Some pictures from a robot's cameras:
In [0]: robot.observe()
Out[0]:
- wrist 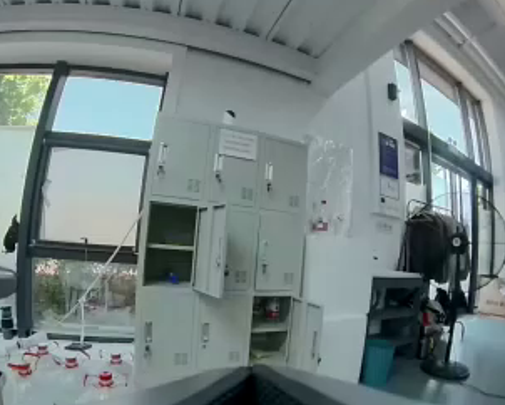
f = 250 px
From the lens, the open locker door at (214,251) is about 3.6ft away.
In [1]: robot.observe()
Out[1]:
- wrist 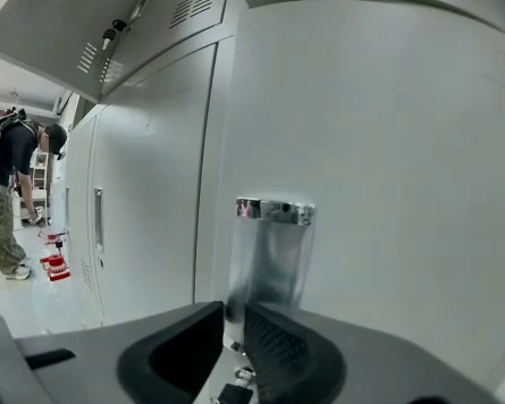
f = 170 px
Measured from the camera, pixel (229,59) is 0.4ft away.
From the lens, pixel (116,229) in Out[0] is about 5.8ft away.
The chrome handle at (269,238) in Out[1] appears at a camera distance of 0.4ft.
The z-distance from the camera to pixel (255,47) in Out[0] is 6.4ft.
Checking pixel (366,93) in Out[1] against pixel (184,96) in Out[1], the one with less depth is pixel (366,93) in Out[1].
